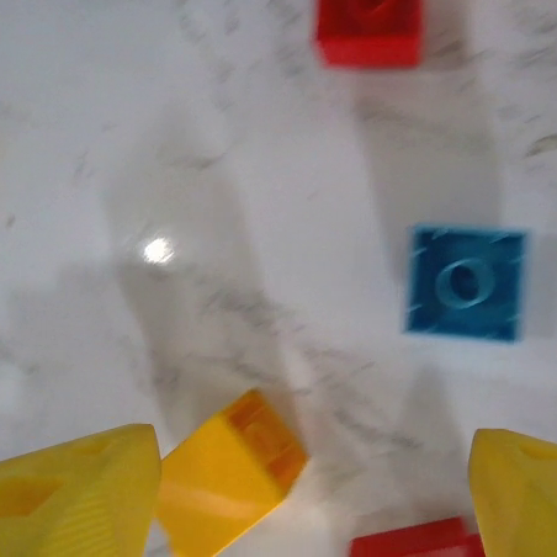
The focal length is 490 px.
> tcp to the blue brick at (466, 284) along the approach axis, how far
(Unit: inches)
around 2.1 inches
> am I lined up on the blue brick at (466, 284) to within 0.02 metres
no
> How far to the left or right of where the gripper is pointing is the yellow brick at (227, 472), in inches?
left 1.0 inches
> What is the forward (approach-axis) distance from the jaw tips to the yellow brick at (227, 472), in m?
around 0.032 metres
